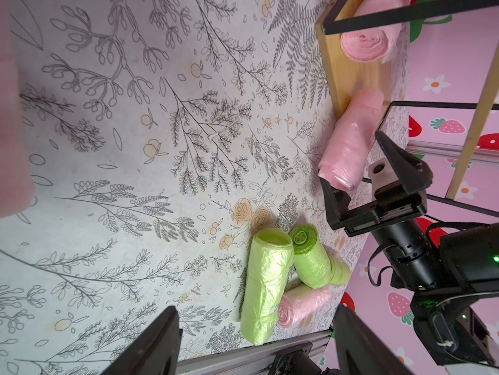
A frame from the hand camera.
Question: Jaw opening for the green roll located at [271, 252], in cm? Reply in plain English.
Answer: The span of the green roll located at [271, 252] from edge to edge is 4.9 cm.

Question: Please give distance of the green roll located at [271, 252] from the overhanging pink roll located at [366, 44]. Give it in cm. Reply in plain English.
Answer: Taking depth into account, the green roll located at [271, 252] and the overhanging pink roll located at [366, 44] are 27.4 cm apart.

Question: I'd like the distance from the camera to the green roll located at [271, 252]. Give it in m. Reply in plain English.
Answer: The depth of the green roll located at [271, 252] is 0.246 m.

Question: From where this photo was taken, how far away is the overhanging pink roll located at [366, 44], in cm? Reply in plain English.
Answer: Along the camera's viewing axis, the overhanging pink roll located at [366, 44] is 26.8 cm out.

